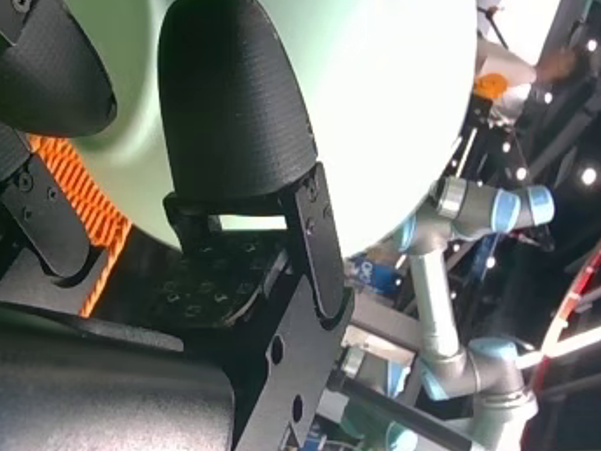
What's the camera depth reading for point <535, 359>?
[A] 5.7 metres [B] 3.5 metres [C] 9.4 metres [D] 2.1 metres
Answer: [A]
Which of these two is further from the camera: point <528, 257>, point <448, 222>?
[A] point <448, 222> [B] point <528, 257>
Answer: [B]
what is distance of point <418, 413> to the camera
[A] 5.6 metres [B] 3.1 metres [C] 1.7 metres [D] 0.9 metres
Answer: [D]
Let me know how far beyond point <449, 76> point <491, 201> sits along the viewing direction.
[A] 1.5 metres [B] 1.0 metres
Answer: [B]
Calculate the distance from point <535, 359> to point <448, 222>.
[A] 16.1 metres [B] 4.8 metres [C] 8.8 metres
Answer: [B]
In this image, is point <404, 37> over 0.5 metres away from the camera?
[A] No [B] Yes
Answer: [A]
